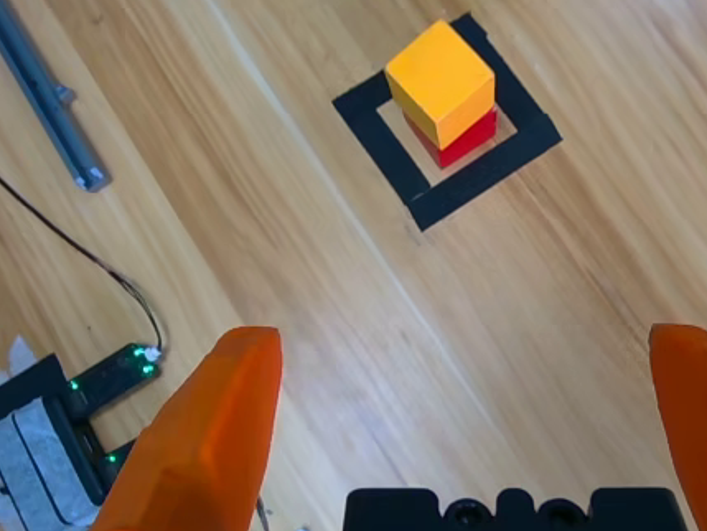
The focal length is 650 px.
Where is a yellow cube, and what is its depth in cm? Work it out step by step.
Pixel: (442, 78)
Opposite edges: (407, 45), (473, 121)
Apparent span = sqrt((473 - 407)**2 + (121 - 45)**2) = 101 px
True span ~ 5.0 cm
Distance = focal length * true span / apparent span = 650 * 5.0 / 101 = 32.2 cm
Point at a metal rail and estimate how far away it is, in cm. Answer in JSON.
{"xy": [15, 53], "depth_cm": 40.2}
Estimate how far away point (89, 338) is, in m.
0.391
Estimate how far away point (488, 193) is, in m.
0.389
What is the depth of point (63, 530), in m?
0.361
